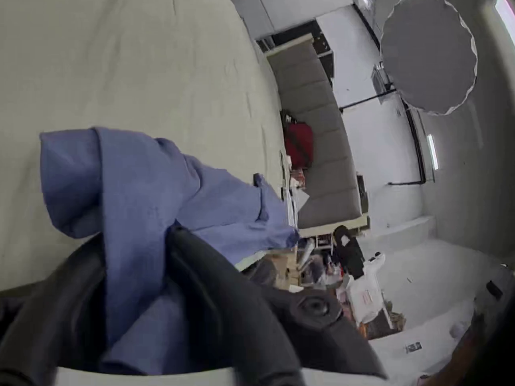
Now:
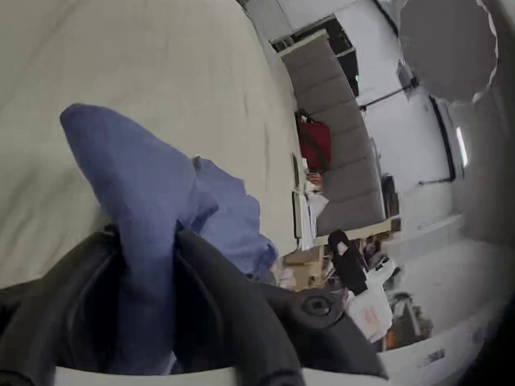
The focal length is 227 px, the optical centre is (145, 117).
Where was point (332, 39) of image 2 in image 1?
[315, 42]
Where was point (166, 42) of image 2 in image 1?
[192, 44]
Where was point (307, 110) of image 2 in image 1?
[292, 110]
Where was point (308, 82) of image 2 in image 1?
[292, 83]
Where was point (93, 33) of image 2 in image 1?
[140, 32]
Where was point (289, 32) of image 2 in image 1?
[270, 32]
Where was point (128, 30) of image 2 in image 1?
[165, 31]
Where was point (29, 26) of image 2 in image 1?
[84, 18]
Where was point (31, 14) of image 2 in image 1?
[83, 5]
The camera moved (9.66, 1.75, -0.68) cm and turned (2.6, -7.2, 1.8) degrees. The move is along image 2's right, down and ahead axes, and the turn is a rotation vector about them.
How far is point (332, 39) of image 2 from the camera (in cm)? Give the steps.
Match in image 1: (315, 42)
Lens distortion: too large to triangulate
Depth ≈ 316.0 cm
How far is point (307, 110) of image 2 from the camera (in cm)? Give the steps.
Match in image 1: (292, 110)
Lens distortion: too large to triangulate
Depth ≈ 104.8 cm
